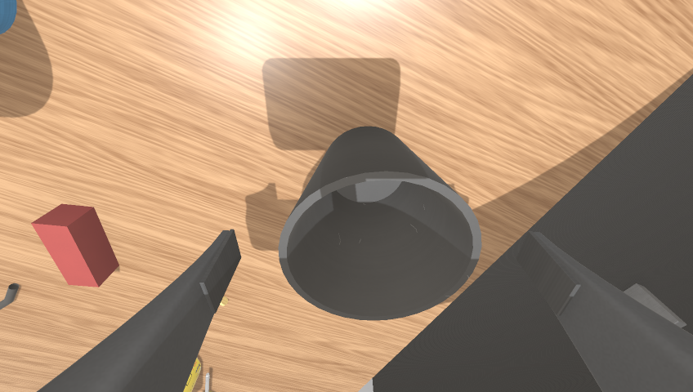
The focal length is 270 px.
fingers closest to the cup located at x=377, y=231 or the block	The cup.
